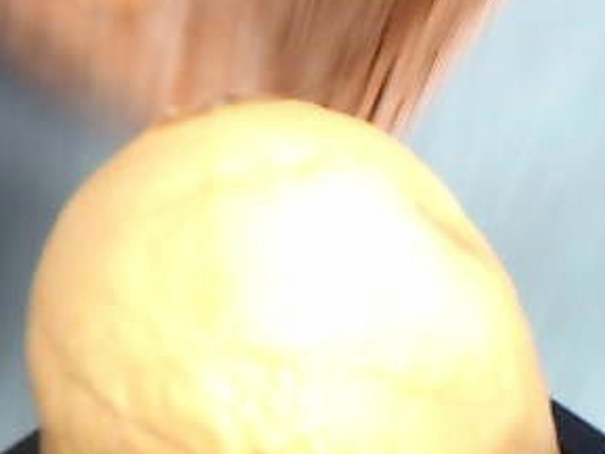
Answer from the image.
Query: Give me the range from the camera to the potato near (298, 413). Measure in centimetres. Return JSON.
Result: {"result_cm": 8.3}
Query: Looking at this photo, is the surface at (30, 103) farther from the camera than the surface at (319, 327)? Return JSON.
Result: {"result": true}
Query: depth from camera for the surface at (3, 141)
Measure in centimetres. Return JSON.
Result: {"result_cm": 30.9}
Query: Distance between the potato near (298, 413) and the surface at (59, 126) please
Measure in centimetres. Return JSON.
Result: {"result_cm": 25.0}
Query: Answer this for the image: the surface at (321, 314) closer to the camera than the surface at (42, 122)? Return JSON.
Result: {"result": true}
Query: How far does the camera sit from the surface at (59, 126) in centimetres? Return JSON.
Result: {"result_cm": 31.5}
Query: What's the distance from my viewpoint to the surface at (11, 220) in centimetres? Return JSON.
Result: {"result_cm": 30.1}
